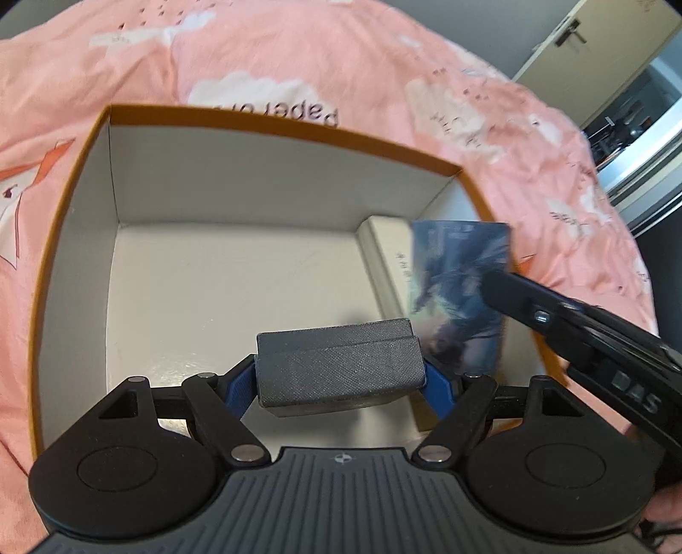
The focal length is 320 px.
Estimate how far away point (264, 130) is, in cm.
19.2
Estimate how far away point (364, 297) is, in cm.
29.8
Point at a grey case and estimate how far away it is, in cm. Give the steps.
Position in the image: (338, 362)
Endpoints: (255, 377), (423, 359)
Apparent size = sqrt((423 - 255)^2 + (377 - 359)^2) = 169 px
Actual size: about 6.7 cm
Depth = focal length * actual size / apparent size = 320 * 6.7 / 169 = 12.7 cm
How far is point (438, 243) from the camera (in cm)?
17.6
